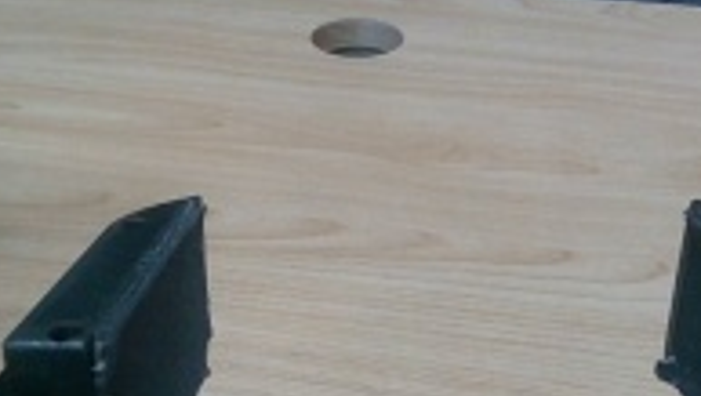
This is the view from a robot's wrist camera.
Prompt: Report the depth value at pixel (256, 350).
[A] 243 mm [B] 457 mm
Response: [A]

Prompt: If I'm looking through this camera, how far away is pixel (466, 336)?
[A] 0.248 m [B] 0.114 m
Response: [A]

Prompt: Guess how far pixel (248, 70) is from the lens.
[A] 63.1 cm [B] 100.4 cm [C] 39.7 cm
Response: [C]

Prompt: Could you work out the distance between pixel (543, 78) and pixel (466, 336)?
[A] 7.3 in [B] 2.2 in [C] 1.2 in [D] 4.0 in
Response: [A]

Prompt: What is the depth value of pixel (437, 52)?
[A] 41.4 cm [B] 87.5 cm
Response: [A]

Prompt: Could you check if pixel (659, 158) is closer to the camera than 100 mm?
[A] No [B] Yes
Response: [A]

